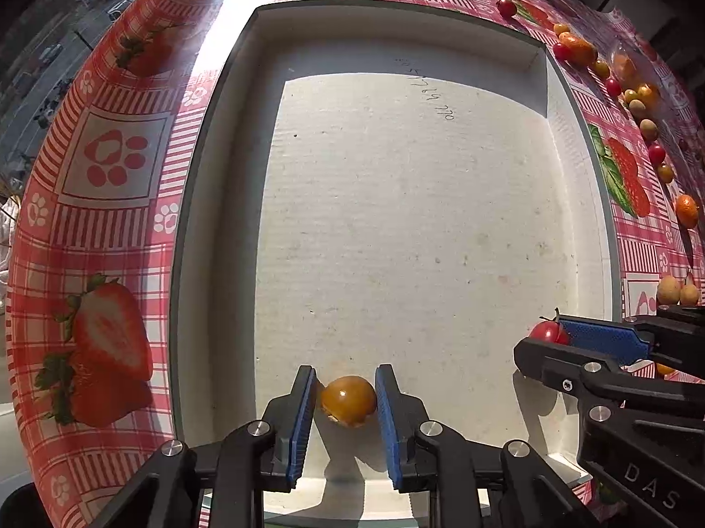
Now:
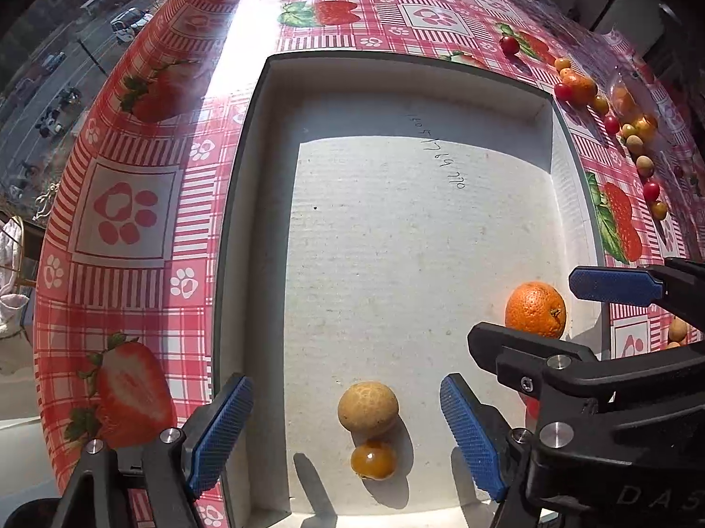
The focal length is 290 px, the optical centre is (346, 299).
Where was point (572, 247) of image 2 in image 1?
[572, 186]
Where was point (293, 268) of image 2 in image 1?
[270, 193]
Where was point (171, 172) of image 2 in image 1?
[163, 118]
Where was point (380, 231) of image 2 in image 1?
[362, 156]
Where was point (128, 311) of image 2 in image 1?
[110, 251]
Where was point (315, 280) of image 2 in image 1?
[292, 203]
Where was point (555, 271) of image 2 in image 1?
[553, 206]
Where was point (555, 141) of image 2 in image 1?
[551, 87]
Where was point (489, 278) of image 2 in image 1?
[481, 206]
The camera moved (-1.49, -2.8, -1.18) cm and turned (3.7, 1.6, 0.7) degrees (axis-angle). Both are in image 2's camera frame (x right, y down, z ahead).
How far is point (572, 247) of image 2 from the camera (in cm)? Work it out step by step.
Match in image 1: (572, 186)
Lens distortion: too large to triangulate
Depth by eye ≈ 14.7 cm
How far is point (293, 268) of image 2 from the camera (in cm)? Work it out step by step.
Match in image 1: (270, 193)
Lens distortion: too large to triangulate
Depth by eye ≈ 14.8 cm
